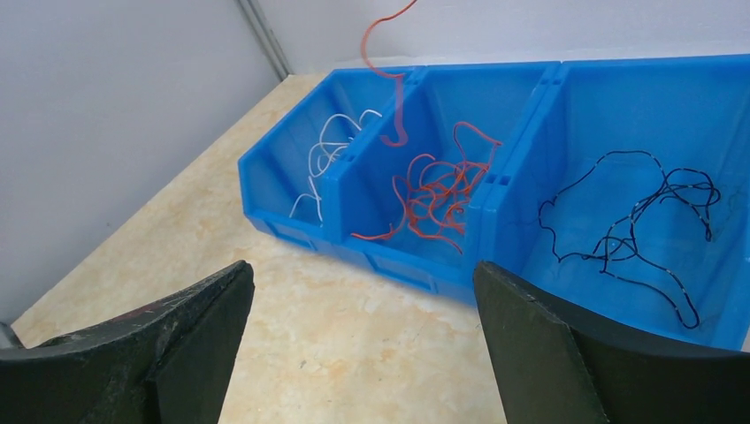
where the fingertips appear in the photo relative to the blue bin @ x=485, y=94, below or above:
below
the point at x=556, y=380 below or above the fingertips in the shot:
below
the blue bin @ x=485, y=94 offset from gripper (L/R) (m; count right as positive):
0.129
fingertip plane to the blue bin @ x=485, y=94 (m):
0.299
